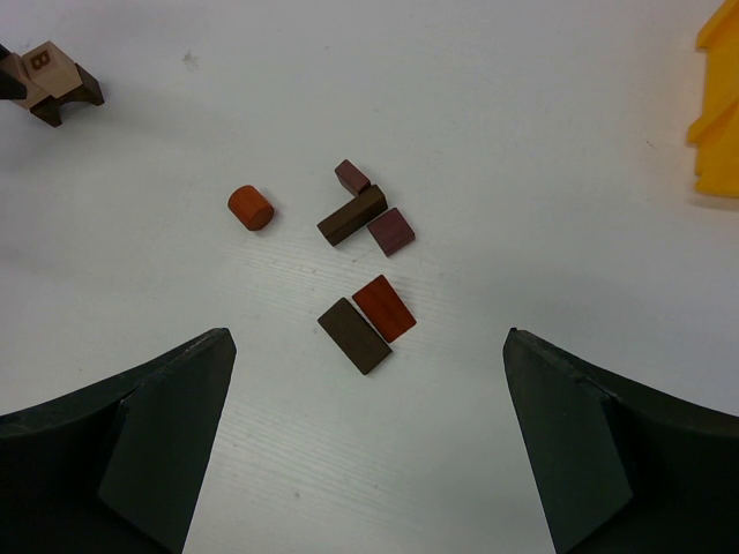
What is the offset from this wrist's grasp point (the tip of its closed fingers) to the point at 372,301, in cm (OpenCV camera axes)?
(0.5, 0.0, 20.0)

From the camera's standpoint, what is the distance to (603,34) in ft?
1.305

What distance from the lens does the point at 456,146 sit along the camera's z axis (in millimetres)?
397

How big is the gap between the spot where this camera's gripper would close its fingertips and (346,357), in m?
0.231

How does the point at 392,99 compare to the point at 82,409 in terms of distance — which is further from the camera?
the point at 392,99

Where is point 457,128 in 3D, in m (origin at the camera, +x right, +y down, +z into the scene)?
(0.081, -0.129, 0.400)

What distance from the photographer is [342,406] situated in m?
0.368

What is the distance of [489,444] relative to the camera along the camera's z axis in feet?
1.141

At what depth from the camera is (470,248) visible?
14.89 inches

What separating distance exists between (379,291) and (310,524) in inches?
7.52

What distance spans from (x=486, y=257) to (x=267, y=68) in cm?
27.7

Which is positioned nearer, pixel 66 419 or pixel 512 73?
pixel 66 419

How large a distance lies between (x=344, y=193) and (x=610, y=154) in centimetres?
22.6

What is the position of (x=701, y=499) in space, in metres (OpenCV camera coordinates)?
(0.045, 0.030, 0.060)

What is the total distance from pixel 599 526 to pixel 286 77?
17.19 inches

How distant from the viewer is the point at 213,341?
0.431 ft

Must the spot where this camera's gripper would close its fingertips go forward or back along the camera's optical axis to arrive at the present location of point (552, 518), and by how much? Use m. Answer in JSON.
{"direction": "back", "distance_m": 0.040}

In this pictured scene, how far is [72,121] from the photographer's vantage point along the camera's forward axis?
0.457 meters

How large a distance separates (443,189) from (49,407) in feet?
1.138

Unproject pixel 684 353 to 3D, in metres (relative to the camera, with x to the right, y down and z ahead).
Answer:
(0.241, 0.060, 0.340)

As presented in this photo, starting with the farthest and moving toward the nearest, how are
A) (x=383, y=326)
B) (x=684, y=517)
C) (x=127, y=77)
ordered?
(x=127, y=77) > (x=383, y=326) > (x=684, y=517)

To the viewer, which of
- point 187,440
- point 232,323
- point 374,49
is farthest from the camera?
point 374,49

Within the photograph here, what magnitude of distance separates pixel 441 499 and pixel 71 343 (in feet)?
1.149

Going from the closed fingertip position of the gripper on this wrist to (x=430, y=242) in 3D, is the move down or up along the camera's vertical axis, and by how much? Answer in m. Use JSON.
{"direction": "up", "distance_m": 0.048}

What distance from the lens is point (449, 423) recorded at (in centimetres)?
35.5

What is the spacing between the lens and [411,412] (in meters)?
0.360

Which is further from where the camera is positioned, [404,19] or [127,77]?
[127,77]
